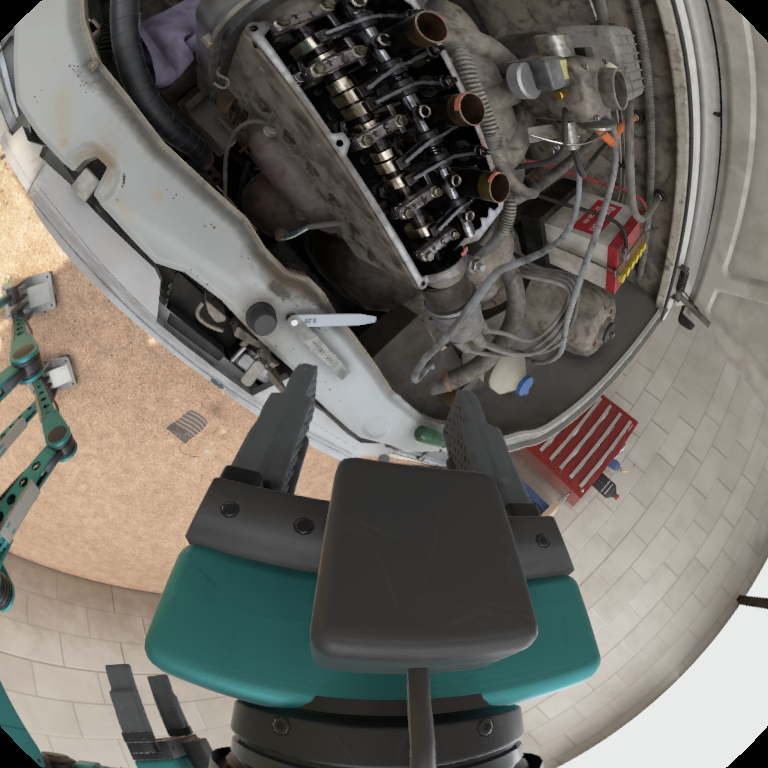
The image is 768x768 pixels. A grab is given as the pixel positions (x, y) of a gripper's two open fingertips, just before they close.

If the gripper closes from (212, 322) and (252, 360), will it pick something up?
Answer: No

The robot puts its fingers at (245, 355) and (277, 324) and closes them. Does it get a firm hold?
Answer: No

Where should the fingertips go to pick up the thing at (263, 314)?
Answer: [[238, 328], [283, 304]]

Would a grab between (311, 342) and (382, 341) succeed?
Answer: No

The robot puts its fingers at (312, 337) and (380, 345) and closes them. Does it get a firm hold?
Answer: No

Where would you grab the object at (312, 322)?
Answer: [[311, 372], [342, 297]]

